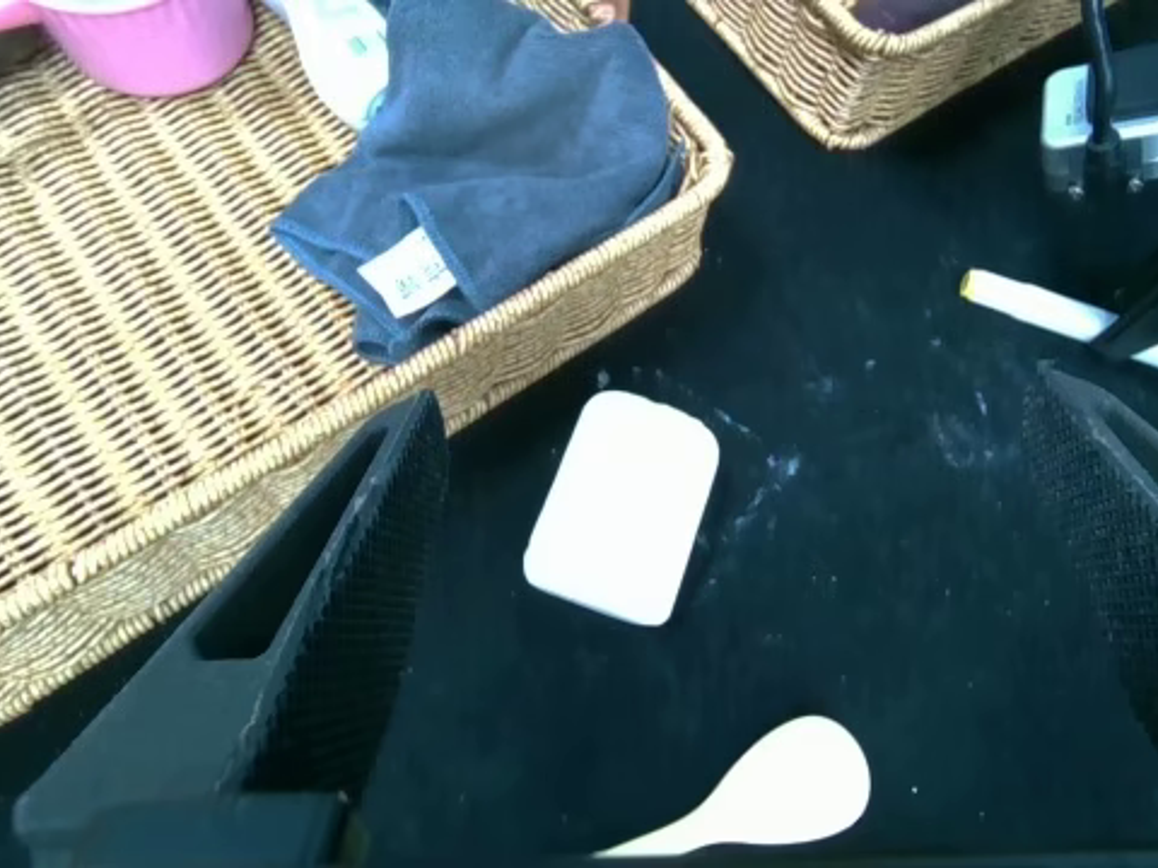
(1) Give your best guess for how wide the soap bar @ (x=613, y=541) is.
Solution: 0.058 meters
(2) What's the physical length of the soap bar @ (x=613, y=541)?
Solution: 0.086 meters
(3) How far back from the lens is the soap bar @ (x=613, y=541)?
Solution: 0.297 meters
